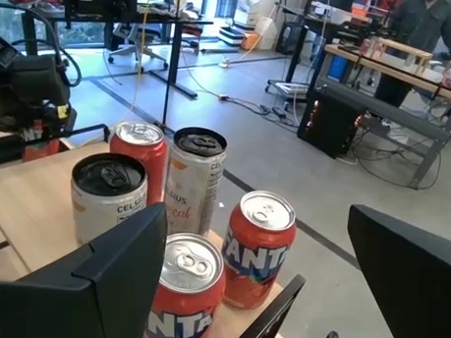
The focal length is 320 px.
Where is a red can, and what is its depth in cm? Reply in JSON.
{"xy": [261, 228], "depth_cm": 28.2}
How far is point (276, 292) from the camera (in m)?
0.365
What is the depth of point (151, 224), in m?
0.087
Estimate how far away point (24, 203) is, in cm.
40.2
